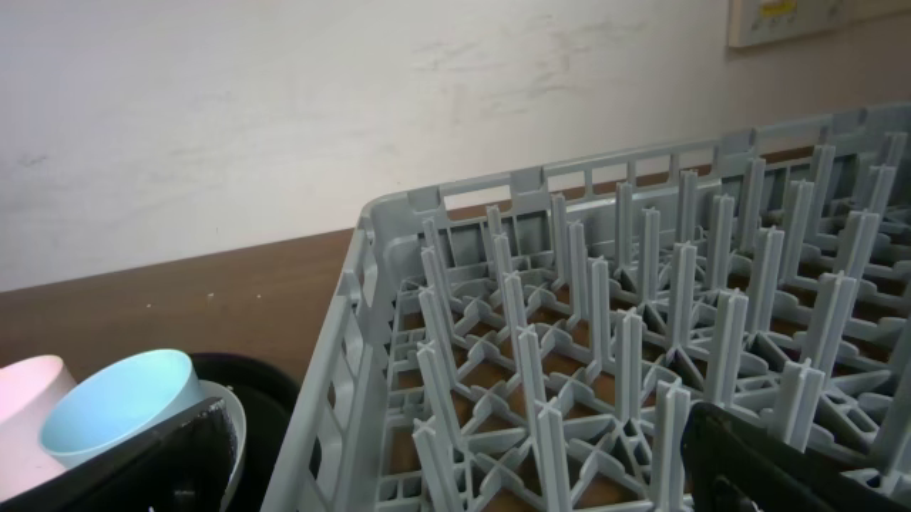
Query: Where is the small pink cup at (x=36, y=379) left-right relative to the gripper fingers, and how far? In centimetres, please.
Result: 27.2 centimetres to the left or so.
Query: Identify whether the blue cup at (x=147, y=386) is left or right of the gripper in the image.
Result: Hmm, left.
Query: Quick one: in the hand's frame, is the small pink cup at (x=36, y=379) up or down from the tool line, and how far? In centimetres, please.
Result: Go 12.7 centimetres down.
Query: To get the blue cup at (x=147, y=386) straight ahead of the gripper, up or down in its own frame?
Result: Go down.
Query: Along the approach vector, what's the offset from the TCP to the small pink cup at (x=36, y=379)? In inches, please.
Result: 6.5 inches ahead.
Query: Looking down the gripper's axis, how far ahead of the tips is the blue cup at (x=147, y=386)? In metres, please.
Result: Roughly 0.153 metres ahead of the tips.
